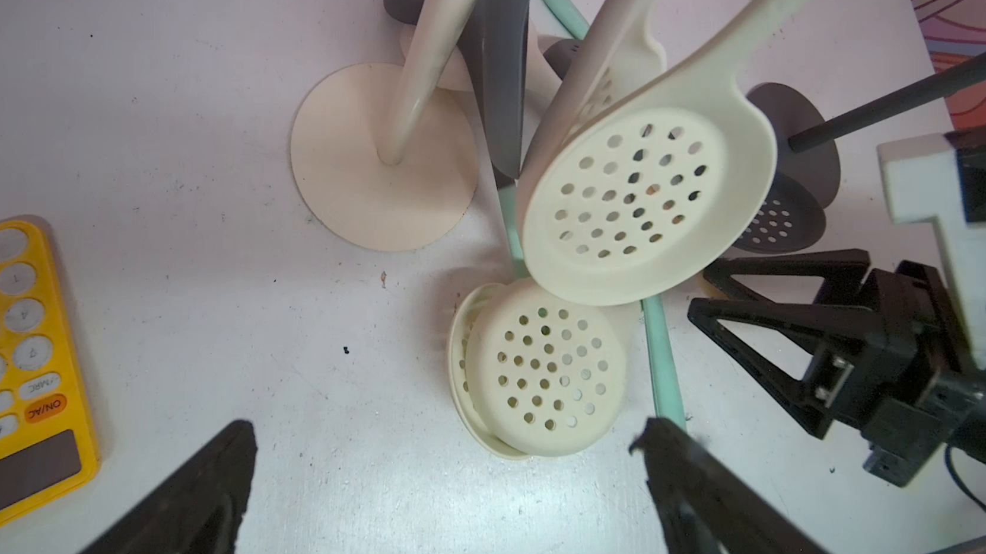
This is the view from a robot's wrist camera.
the teal handle @ (557,1) left-right relation to gripper = right
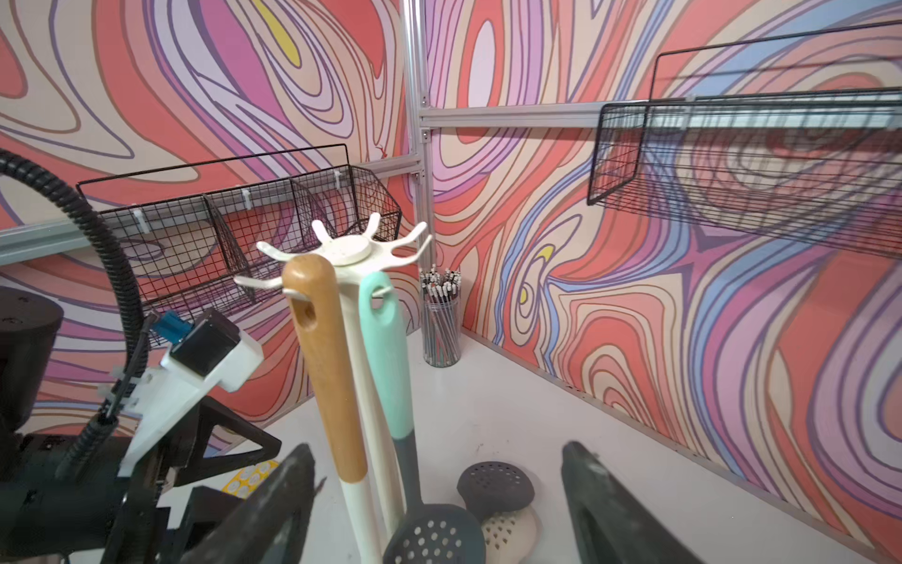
the mint-green handle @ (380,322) left-right relation to gripper = left
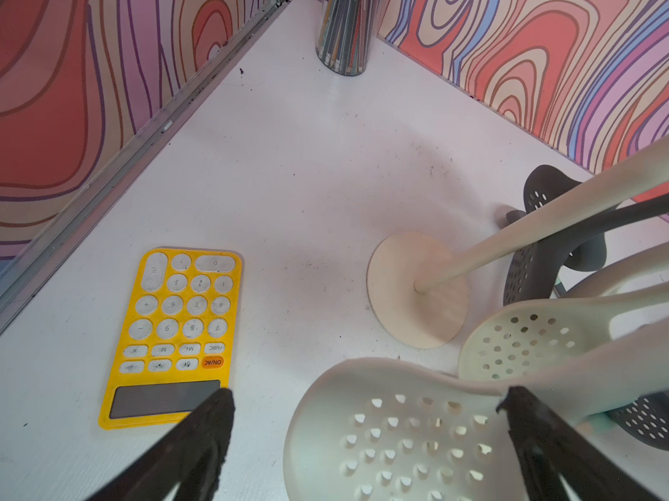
the dark slotted utensil @ (538,259) left-right relation to gripper = right
